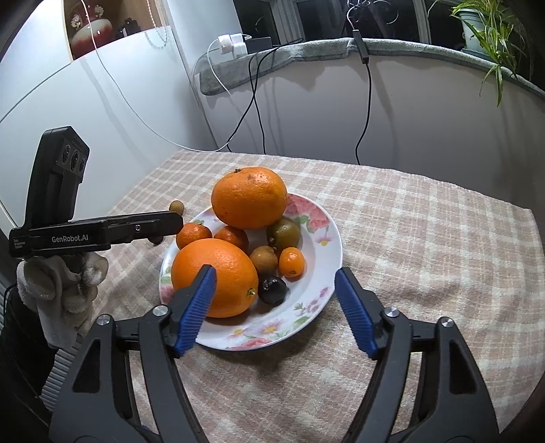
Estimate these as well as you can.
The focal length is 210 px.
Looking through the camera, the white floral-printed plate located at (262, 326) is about 14 cm away.
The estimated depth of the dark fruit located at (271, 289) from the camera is 16 cm.
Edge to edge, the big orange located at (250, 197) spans 7 cm.
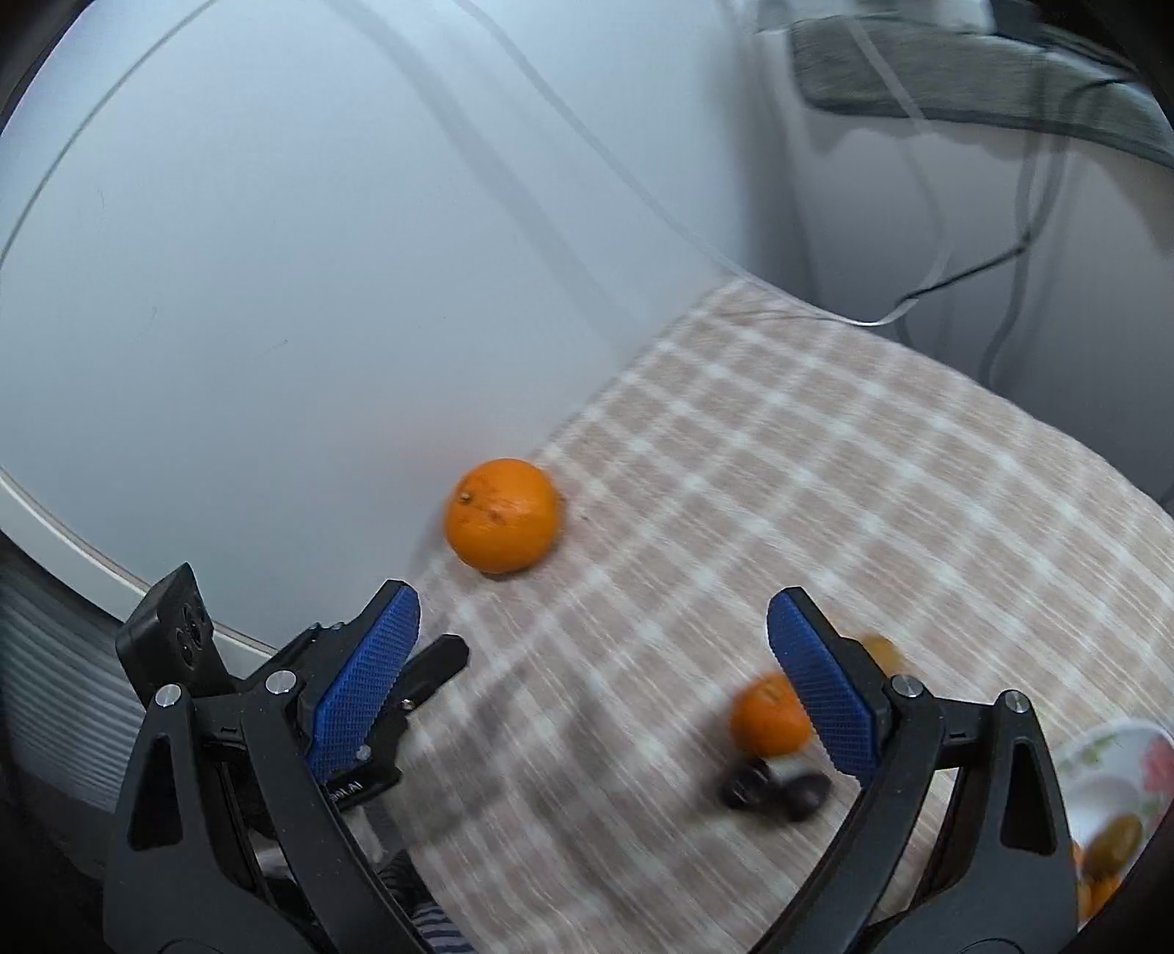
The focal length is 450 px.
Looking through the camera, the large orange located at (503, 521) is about 25 cm away.
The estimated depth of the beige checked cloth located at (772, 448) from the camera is 25 cm.
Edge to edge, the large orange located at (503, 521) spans 7 cm.
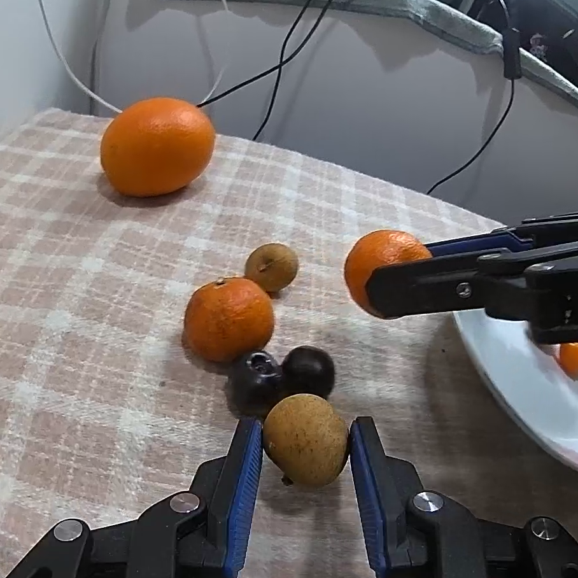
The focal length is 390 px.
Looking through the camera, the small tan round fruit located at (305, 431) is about 11 cm away.
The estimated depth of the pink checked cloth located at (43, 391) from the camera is 13 cm.
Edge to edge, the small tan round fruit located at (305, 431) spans 3 cm.
